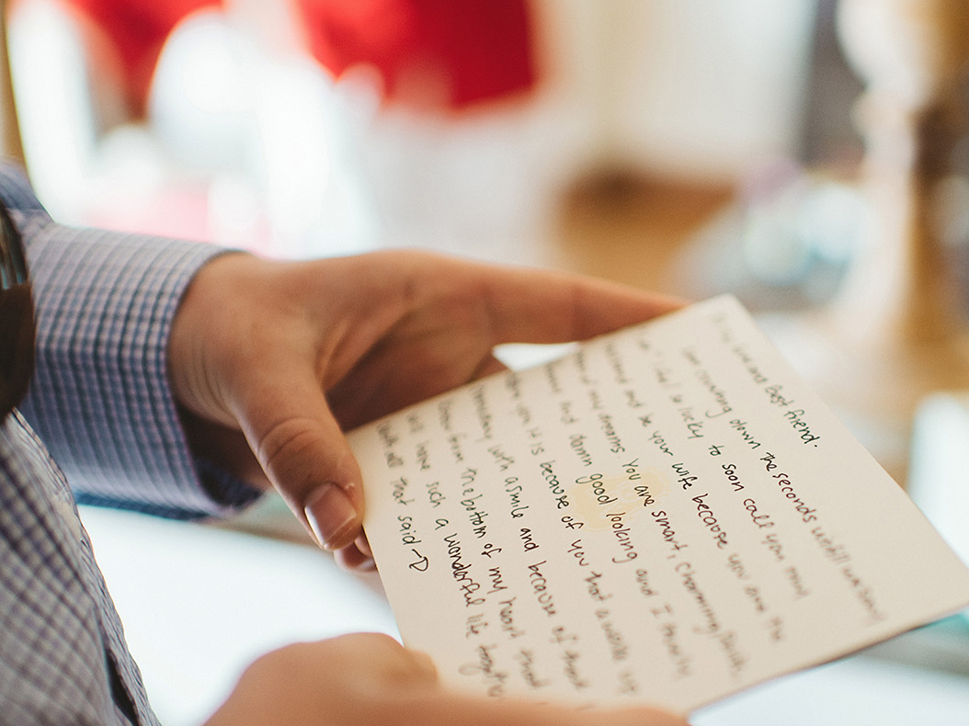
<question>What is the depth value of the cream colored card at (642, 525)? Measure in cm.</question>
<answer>36.1cm</answer>
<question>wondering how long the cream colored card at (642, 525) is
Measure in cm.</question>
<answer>14.6cm</answer>
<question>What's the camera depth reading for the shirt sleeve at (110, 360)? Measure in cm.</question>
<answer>41.3cm</answer>
